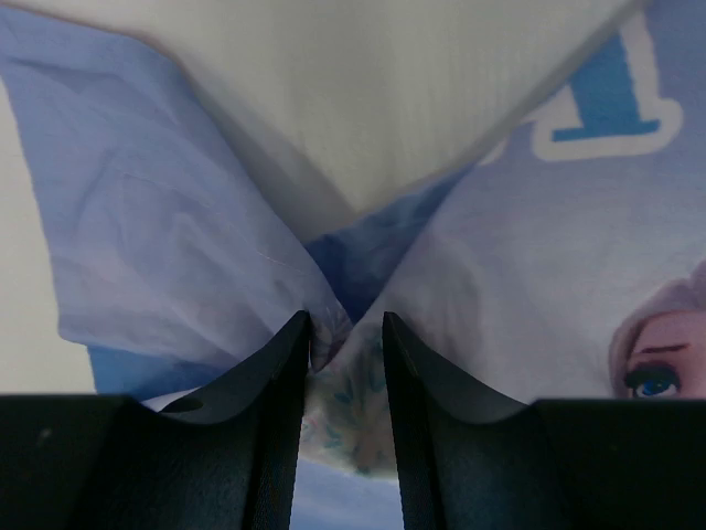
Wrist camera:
estimated 3D distance, the spot at pixel (231, 388) to the spot at pixel (427, 309) (centimetres) ... 7.4
the spot at pixel (290, 314) depth from viewpoint (centimetres) ... 15.6
the spot at pixel (293, 242) z distance from camera (centimetres) ... 14.9
estimated depth of the spot at pixel (128, 382) (centimetres) ... 19.7
viewer distance to the spot at pixel (427, 309) (centimetres) ... 13.9
nearest pick (the spot at pixel (125, 197), the spot at pixel (494, 403)) ... spot at pixel (494, 403)
measured depth of the spot at pixel (231, 388) (centimetres) ... 8.3
measured distance the spot at pixel (128, 382) to the spot at pixel (494, 403) (centimetres) ... 18.0
